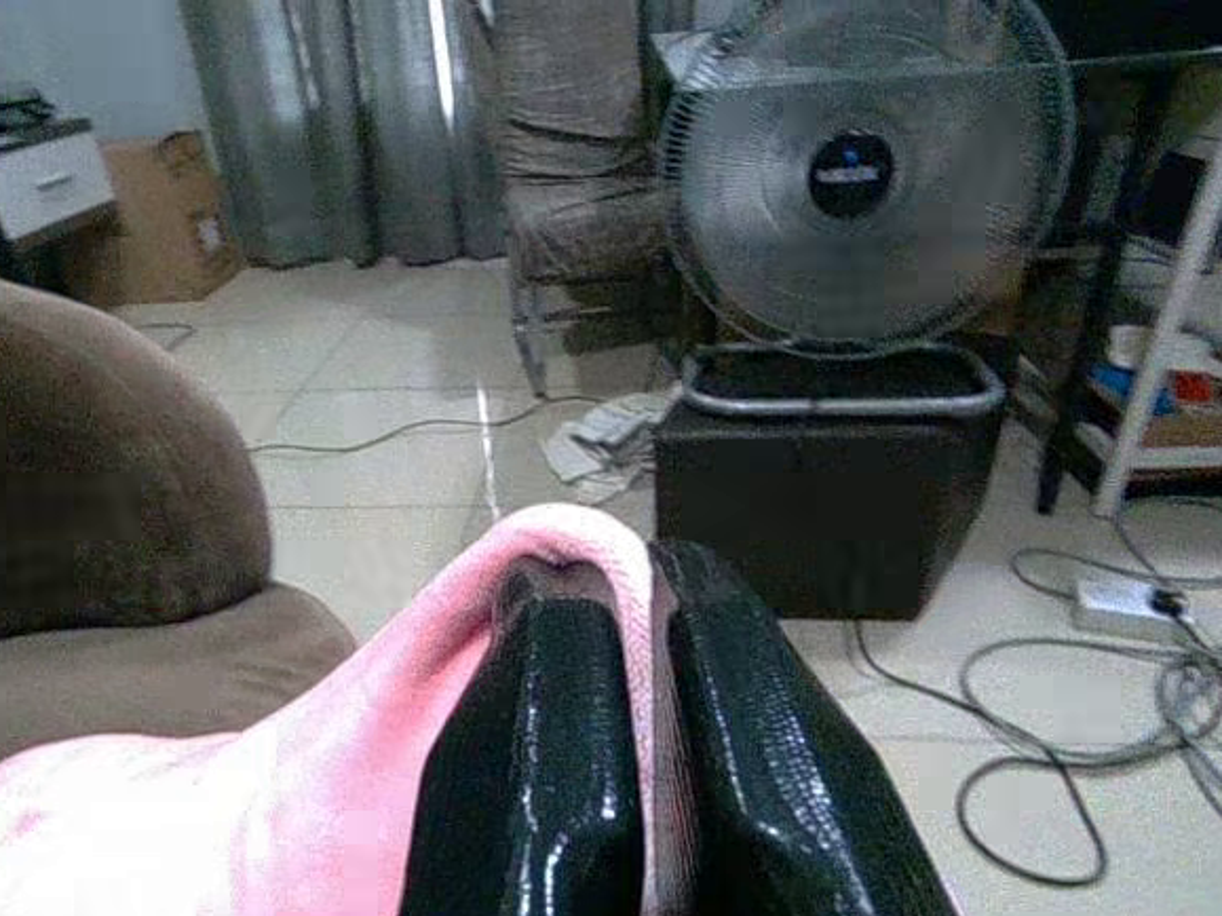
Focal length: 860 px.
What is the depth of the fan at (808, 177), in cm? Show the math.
Real size ≈ 43.9 cm
Edges: (661, 177), (1066, 177)
Size in the image = 1066 − 661 = 405 px
Distance = focal length × real size ÷ size in the image = 860 × 43.9 ÷ 405 = 93.2 cm
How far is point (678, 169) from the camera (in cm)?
102.5
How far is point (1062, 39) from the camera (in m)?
1.020
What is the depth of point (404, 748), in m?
0.108
